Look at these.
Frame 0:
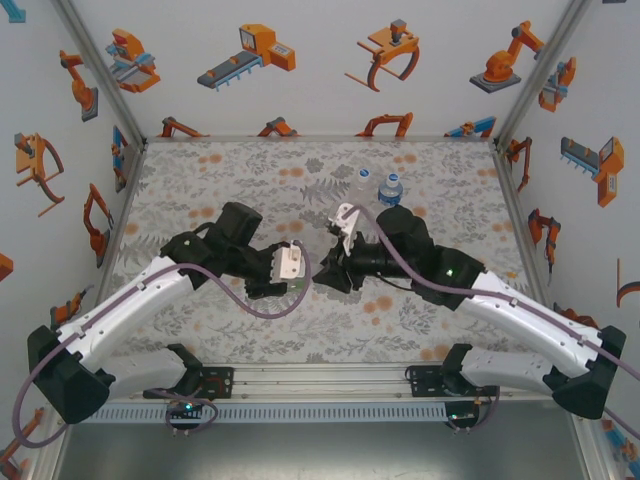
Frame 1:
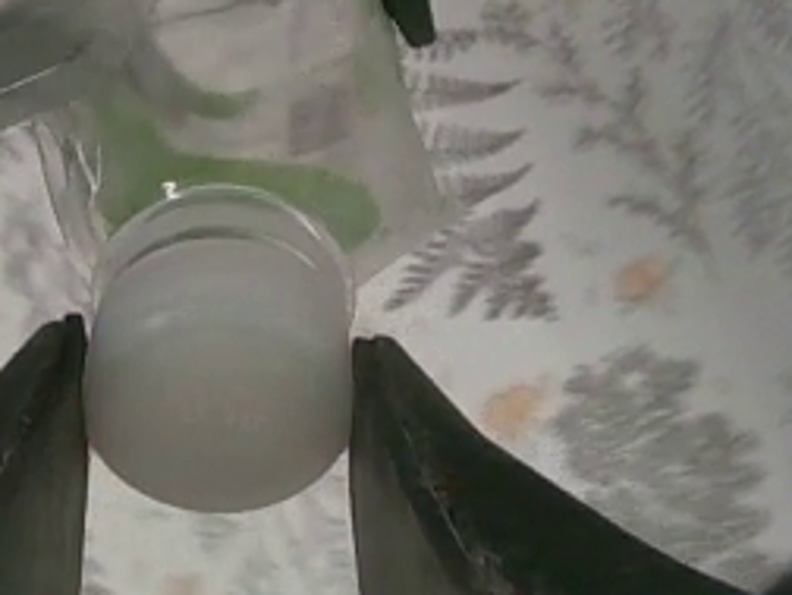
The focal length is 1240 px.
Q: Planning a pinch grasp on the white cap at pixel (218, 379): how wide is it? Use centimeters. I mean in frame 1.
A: 2.9 cm
